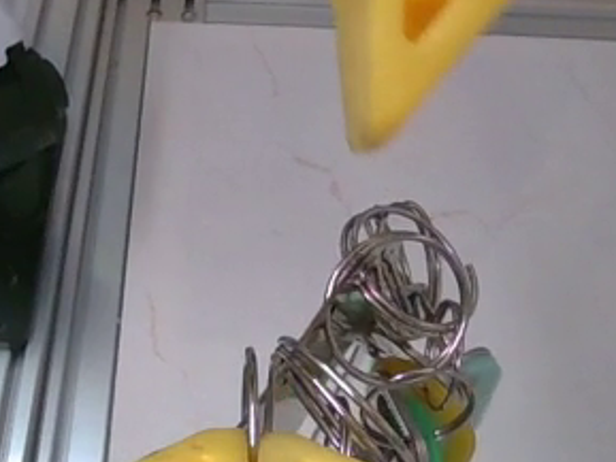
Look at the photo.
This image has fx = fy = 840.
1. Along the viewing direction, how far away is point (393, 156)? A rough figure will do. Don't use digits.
Sixty-two centimetres
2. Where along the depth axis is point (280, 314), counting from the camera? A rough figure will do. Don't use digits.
Fifty-three centimetres
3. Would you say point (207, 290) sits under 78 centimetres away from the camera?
Yes
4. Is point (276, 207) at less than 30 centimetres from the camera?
No
